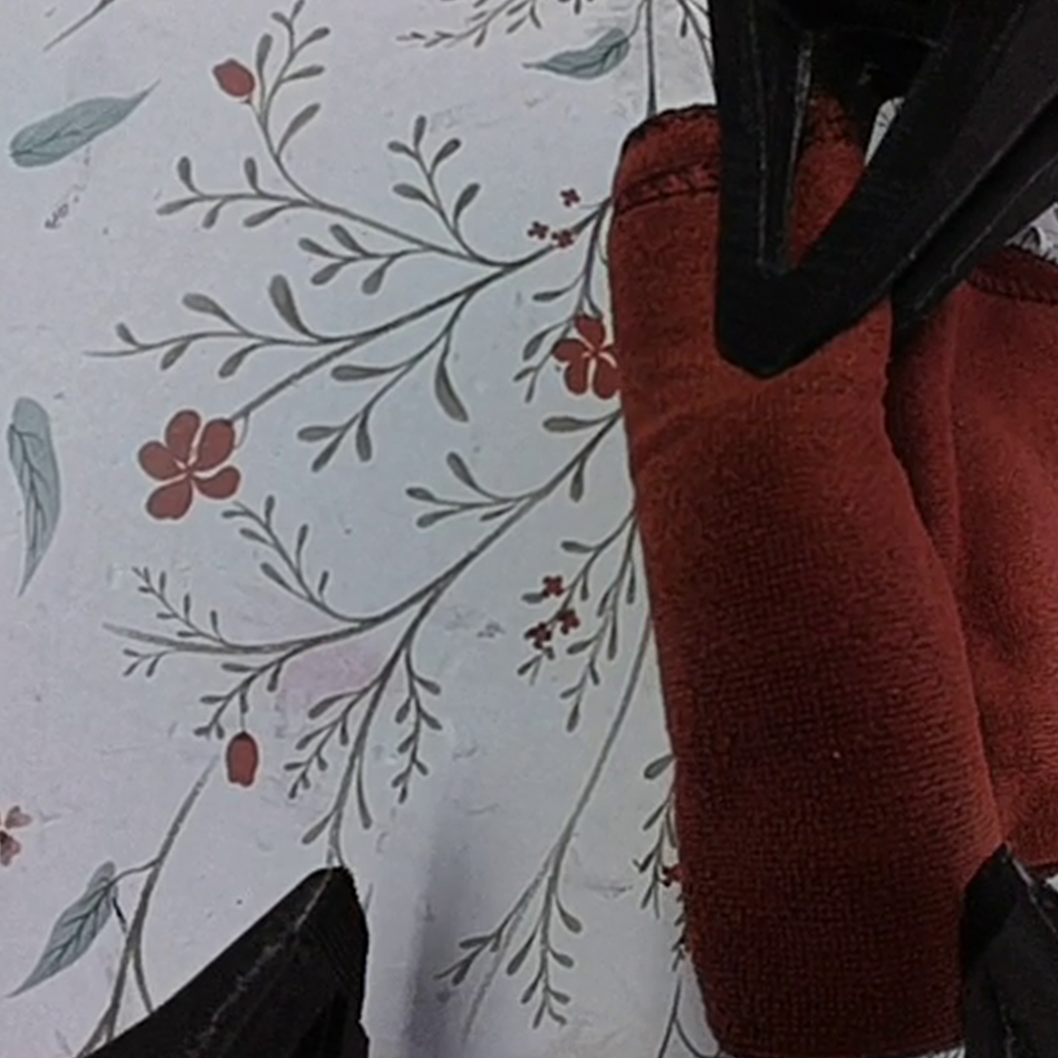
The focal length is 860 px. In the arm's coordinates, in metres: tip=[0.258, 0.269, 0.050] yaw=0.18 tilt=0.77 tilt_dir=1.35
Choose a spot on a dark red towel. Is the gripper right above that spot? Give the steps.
Dark red towel: at (948, 619)
Where the gripper would land: (568, 853)
Error right in the image: about 0.039 m
Error up in the image: about 0.036 m
Image right, in the arm's axes = (cos(yaw), sin(yaw)) = (cos(0.18), sin(0.18)) = (0.984, 0.179)
Image up, in the arm's axes = (-sin(yaw), cos(yaw)) = (-0.179, 0.984)
Move = error right * image right + error up * image up = 0.039 * (0.984, 0.179) + 0.036 * (-0.179, 0.984) = (0.032, 0.042) m
New position = tip + move = (0.258, 0.269) + (0.032, 0.042) = (0.290, 0.311) m
Distance to move = sqrt(0.032^2 + 0.042^2) = 0.053 m
Lined up (within 0.02 m)? 0.053 >= 0.02, so no
